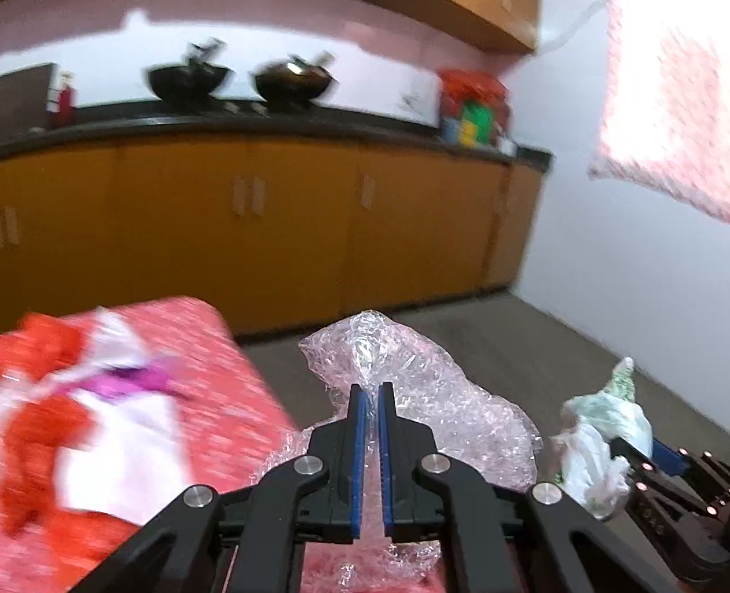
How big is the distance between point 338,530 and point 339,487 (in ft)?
0.037

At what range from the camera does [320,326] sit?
1373mm

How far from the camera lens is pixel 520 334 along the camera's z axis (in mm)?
1557

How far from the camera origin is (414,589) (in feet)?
0.572

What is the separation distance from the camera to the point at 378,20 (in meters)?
1.410

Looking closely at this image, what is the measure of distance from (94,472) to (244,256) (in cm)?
94.8

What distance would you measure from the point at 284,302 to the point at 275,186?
40.5cm

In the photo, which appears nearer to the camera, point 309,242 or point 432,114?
point 309,242

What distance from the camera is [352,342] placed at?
149 millimetres

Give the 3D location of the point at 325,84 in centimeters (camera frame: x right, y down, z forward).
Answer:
(-14.5, -75.6, 110.3)

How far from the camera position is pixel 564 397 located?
1.152m

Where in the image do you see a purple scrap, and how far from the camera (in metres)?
(136, 376), 0.253 metres

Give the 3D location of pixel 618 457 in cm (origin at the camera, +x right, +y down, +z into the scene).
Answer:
(17.5, 11.1, 18.1)

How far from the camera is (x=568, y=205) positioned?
161.6 centimetres

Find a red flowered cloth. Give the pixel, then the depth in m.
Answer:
(235, 392), 0.326 m

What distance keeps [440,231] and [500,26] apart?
1193mm

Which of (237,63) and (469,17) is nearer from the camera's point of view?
(237,63)

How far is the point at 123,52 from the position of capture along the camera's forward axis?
91.5 cm

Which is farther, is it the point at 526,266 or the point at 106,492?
the point at 526,266
